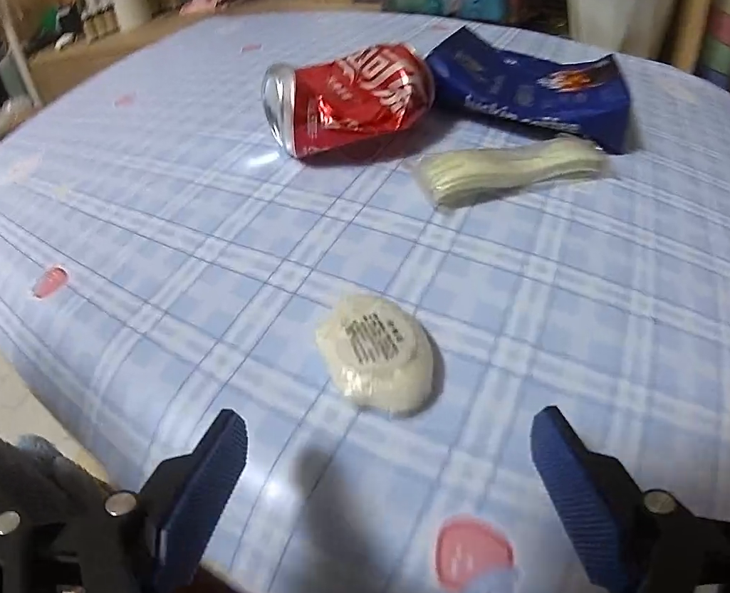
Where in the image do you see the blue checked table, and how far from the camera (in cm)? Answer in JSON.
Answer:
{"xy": [605, 308], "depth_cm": 17.3}

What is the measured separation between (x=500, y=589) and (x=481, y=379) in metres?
0.078

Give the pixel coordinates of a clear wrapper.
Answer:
(509, 169)

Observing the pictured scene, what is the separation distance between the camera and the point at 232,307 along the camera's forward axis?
19.0 centimetres

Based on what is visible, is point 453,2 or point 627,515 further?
point 453,2

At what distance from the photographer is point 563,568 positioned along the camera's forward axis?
4.28 inches

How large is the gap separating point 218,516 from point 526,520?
0.094 m

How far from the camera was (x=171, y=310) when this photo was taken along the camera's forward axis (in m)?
0.193

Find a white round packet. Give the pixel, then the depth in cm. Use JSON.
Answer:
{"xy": [377, 354], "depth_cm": 15.3}

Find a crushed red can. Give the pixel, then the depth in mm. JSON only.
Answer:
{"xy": [349, 98], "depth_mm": 241}

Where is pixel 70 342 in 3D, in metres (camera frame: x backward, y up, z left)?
(-0.186, -0.023, 0.150)

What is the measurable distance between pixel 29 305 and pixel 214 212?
13.1cm

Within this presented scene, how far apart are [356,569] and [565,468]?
0.075 metres

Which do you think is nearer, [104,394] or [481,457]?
[481,457]

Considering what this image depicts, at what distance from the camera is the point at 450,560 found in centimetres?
11.7

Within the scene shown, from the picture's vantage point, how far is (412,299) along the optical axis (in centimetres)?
18.6

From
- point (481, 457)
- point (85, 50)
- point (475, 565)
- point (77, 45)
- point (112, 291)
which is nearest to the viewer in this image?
point (475, 565)

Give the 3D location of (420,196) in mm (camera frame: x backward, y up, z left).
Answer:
(-231, 54, -30)

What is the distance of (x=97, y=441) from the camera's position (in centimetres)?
16.1

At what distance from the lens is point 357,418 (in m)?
0.152

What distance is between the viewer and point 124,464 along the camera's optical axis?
0.502 ft

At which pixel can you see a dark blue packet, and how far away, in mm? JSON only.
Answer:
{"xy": [534, 87], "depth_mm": 293}
